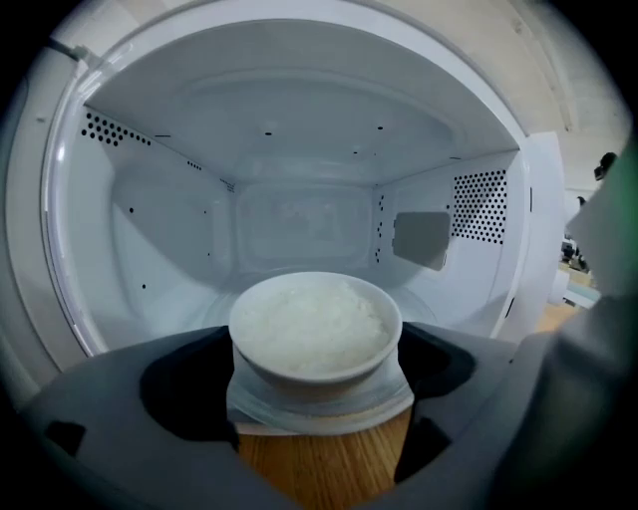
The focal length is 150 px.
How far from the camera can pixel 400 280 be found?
0.23m

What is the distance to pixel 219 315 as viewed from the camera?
15.5cm

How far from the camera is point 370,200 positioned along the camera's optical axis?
0.969 ft

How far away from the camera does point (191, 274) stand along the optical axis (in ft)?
0.52

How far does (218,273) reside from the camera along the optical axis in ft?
0.71

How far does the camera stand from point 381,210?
0.920 ft

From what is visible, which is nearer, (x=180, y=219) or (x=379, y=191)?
(x=180, y=219)

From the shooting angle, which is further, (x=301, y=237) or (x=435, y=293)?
(x=301, y=237)

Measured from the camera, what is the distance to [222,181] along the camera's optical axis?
20.6cm

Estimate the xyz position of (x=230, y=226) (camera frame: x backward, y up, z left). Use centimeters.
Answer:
(-23.8, 5.1, 15.6)

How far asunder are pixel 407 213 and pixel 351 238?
4.81 inches

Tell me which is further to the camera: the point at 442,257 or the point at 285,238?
the point at 285,238

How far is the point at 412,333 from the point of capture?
7.8 centimetres

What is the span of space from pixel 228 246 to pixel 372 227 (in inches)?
11.23

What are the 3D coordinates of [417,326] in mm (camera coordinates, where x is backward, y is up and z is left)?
(-83, -46, -64)

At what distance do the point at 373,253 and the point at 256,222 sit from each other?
9.67 inches

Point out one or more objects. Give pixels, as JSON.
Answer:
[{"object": "white bowl", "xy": [313, 339]}]

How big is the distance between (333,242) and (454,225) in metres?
0.21
